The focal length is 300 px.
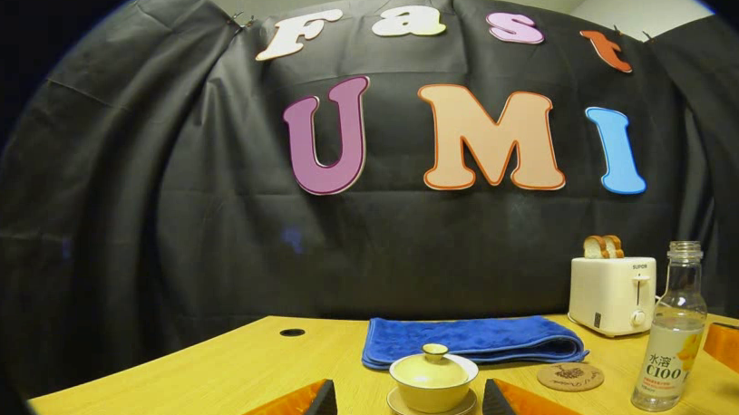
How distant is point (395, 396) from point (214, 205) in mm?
685

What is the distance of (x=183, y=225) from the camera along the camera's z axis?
24.84 inches

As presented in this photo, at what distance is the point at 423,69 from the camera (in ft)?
2.363

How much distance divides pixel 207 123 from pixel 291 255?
512 millimetres

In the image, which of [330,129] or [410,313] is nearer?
[410,313]

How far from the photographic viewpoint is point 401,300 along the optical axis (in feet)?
2.068

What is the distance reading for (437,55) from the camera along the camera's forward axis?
0.727m

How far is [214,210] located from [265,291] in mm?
278

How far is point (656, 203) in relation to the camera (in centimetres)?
48.4

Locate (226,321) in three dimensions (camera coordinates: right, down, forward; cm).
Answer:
(-38.9, 31.2, 64.2)

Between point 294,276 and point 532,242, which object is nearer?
point 532,242

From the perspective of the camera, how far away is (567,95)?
617 millimetres

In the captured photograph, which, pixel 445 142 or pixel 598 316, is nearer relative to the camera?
pixel 598 316

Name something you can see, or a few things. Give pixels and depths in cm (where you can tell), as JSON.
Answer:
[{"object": "tabletop", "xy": [193, 381], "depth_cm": 25.5}, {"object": "water bottle", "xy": [670, 327]}, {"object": "round coaster", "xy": [569, 376], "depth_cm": 22.2}, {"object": "white toaster", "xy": [610, 293], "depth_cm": 33.0}, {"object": "teacup", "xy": [432, 389], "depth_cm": 18.5}, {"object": "folded blue towel", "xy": [471, 337], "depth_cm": 37.0}]

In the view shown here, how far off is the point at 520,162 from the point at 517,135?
8.1 cm

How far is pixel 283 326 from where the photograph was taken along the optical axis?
0.583 metres

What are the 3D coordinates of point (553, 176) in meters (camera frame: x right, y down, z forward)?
(0.421, -0.103, 0.580)

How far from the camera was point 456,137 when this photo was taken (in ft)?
2.096
